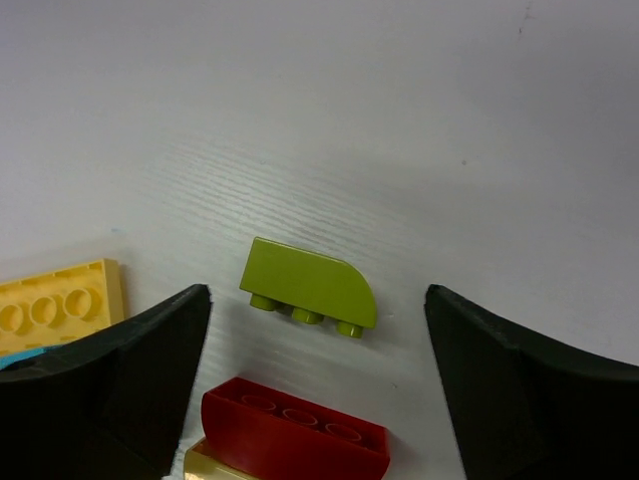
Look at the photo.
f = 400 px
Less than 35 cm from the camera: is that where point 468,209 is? Yes.
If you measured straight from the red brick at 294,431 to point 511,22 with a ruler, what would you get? Approx. 18.4 cm.
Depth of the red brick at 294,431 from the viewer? Approx. 12.5 cm.
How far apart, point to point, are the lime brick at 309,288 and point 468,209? Approx. 7.5 cm.
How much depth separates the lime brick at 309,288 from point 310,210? Approx. 3.7 cm.
